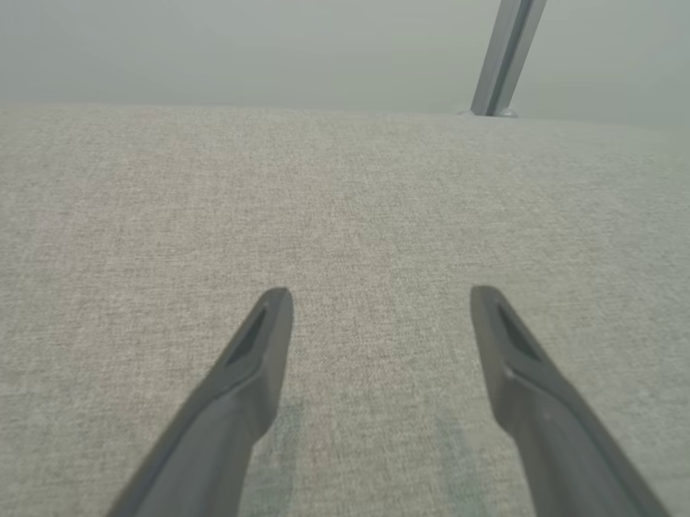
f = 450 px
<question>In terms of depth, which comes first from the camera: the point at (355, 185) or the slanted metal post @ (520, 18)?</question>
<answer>The point at (355, 185).</answer>
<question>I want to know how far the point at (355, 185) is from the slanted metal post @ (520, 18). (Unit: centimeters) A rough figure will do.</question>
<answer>48 centimeters.</answer>
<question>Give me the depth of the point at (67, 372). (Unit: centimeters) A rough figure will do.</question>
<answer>14 centimeters.</answer>
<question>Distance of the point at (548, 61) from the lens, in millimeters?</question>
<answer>606 millimeters.</answer>
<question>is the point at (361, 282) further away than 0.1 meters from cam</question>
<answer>Yes.</answer>
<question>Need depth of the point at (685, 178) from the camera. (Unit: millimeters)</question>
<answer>271 millimeters.</answer>
